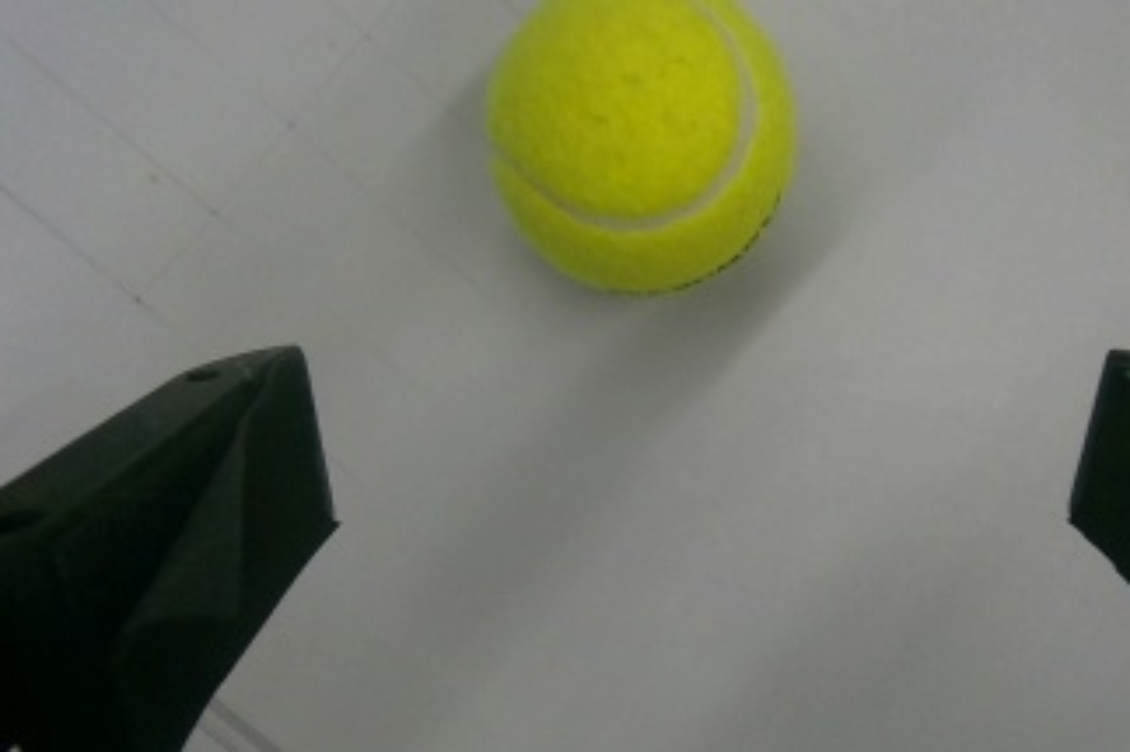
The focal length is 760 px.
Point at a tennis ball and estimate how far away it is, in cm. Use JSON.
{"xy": [638, 96], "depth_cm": 13.6}
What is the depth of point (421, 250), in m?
0.20
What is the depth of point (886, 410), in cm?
20.6
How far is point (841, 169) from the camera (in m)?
0.20
